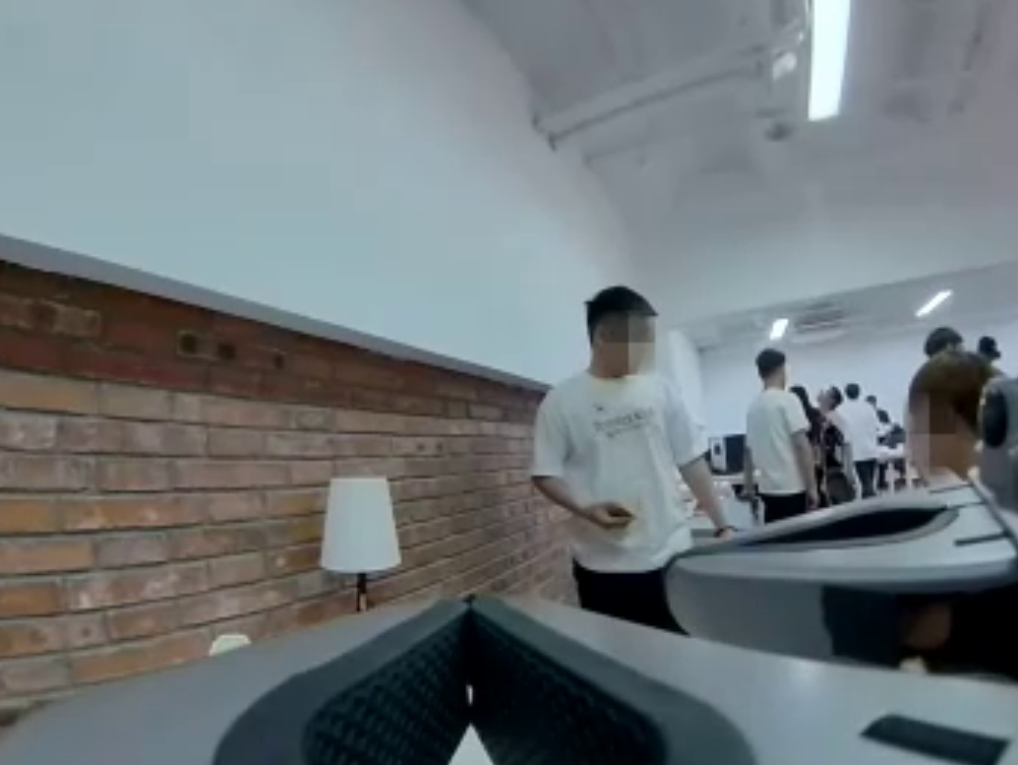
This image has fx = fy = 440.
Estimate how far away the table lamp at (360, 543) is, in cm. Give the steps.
True size ≈ 14.5 cm
Edge pixels: (323, 543), (399, 543)
Apparent size = 399 − 323 = 76 px
Distance = focal length × true size / apparent size = 440 × 14.5 / 76 = 83.9 cm
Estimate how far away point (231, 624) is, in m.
0.691
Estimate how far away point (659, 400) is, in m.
1.223
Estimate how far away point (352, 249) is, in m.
0.884
